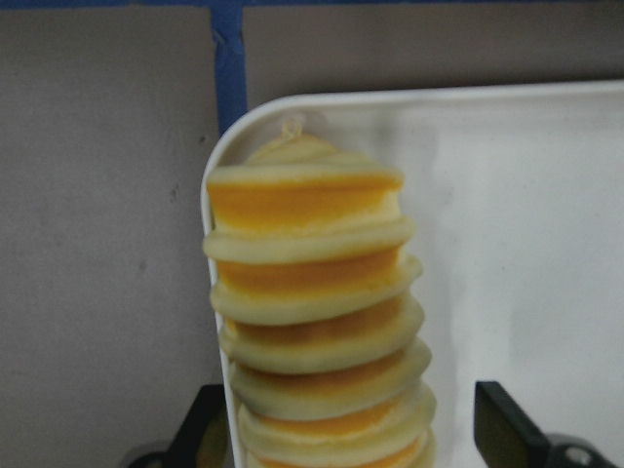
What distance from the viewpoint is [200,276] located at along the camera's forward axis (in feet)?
0.552

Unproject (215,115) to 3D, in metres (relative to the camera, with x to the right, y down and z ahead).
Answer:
(-0.032, -0.039, 0.150)

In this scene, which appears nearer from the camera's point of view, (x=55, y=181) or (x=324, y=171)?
(x=324, y=171)

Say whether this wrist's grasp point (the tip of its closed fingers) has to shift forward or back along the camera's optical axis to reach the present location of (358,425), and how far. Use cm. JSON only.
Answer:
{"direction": "back", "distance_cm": 2.4}

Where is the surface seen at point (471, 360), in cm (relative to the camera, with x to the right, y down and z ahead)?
(6.0, 4.8, 17.4)

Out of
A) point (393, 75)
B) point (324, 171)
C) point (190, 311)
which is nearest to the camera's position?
point (324, 171)

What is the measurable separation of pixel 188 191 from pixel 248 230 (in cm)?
4.5

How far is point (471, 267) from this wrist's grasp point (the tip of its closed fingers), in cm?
6.4

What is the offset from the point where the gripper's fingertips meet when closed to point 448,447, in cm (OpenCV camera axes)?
(4.3, 3.0, 2.6)

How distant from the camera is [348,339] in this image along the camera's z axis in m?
0.127

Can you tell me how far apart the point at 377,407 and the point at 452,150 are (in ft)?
0.278

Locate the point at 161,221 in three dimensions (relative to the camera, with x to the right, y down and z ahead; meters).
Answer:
(-0.055, -0.004, 0.162)

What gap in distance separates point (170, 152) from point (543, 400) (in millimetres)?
170

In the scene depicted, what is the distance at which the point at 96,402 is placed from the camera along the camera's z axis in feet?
0.613

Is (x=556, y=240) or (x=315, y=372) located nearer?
(x=315, y=372)

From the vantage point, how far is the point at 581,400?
0.586 feet

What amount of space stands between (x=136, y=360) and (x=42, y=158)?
0.083m

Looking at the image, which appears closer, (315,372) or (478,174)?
(315,372)

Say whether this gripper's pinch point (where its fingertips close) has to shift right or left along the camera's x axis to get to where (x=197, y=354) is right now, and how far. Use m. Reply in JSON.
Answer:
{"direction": "left", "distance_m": 0.058}

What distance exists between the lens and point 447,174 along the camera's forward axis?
0.498 feet

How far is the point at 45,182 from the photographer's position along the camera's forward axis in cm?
15.9

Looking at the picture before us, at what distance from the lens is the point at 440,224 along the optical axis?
0.157m

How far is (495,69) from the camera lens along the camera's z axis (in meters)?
0.143

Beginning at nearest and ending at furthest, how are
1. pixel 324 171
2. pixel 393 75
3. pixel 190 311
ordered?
pixel 324 171 < pixel 393 75 < pixel 190 311

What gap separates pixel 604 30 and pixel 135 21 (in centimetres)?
14.6

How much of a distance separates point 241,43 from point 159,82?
0.097 feet

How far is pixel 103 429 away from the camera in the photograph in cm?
19.1
